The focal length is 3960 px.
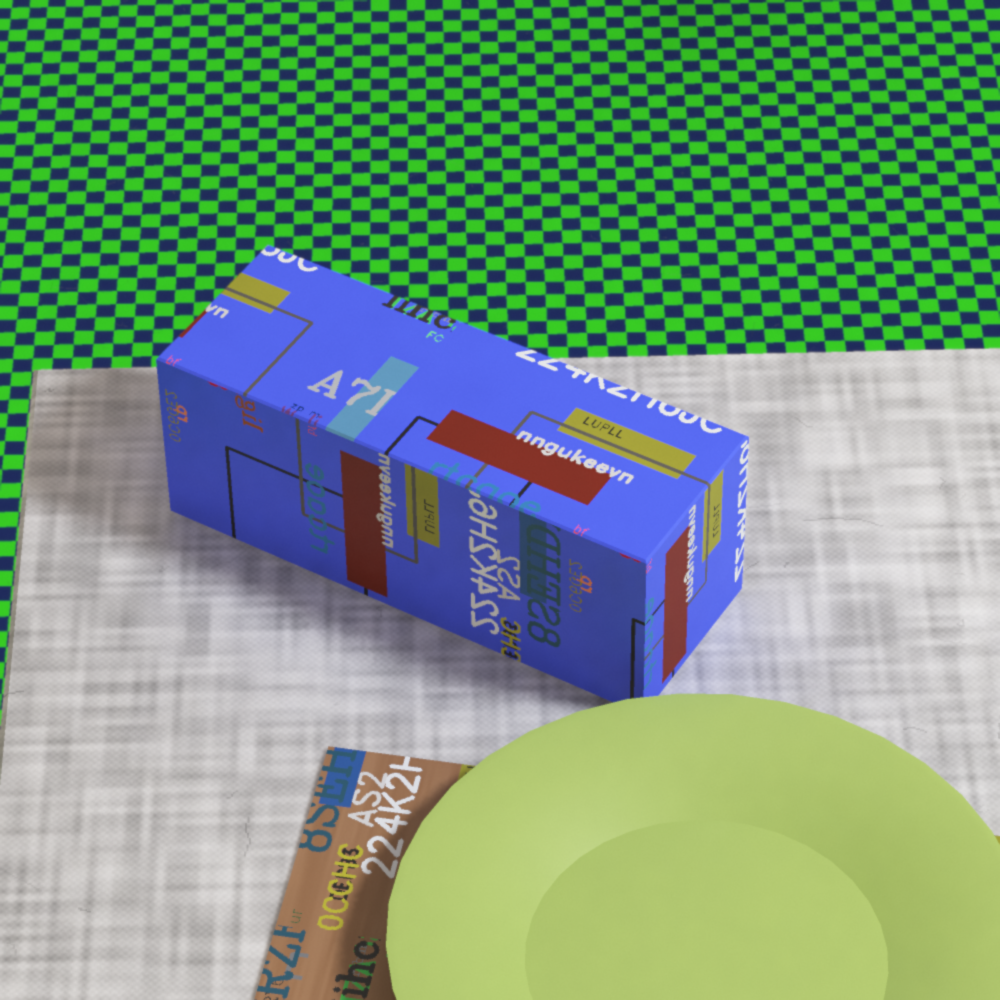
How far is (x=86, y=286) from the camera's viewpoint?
2845 millimetres

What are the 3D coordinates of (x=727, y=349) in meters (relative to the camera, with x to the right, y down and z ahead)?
(0.160, -0.106, 2.790)

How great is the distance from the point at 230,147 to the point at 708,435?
5.593ft

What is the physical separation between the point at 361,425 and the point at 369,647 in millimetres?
79

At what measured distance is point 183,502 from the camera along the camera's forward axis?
1.361 meters

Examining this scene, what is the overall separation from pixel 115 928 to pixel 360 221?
1689 millimetres

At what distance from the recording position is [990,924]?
1214 mm

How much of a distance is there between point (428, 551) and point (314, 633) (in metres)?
0.053

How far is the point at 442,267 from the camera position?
2.856 m

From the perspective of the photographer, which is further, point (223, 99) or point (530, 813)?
point (223, 99)

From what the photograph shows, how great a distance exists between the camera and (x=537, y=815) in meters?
1.252

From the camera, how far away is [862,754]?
126.3 centimetres

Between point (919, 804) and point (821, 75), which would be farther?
point (821, 75)

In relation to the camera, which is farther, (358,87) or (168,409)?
(358,87)

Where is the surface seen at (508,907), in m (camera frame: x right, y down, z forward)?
(0.003, 0.127, 1.231)

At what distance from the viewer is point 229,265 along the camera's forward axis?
9.382 ft

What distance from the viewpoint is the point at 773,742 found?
4.164 feet
